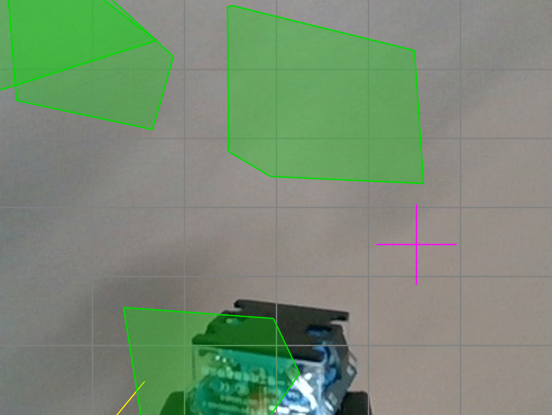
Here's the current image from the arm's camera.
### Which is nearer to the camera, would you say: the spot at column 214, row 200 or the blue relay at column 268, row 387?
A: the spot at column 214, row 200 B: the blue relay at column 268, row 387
B: the blue relay at column 268, row 387

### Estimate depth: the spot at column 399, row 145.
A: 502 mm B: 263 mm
B: 263 mm

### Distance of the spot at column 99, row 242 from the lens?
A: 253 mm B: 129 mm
A: 253 mm

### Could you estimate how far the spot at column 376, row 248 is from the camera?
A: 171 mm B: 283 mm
B: 283 mm

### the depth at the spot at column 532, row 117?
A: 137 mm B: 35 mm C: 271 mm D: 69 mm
C: 271 mm

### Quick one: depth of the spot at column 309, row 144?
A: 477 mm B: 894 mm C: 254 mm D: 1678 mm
C: 254 mm

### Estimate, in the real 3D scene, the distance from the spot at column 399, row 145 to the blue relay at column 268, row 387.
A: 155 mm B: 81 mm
A: 155 mm

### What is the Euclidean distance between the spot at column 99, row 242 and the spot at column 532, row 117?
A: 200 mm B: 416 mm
A: 200 mm

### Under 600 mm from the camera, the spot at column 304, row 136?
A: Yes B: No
A: Yes

